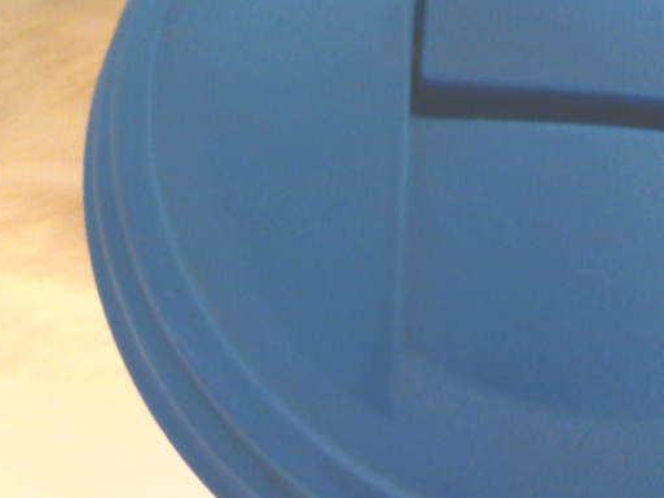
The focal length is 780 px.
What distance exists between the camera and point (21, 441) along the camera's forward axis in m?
0.344

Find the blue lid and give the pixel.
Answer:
[426,263]

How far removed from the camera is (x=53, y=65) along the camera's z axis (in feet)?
1.312

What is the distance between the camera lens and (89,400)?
13.83 inches

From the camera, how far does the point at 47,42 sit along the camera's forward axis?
0.403 metres

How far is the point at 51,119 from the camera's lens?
39.2 centimetres

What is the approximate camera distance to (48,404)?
350 mm

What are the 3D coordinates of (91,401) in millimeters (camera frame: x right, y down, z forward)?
(-107, 68, 351)

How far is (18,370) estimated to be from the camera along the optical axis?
353mm

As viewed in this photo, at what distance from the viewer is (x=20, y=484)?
34.0 cm
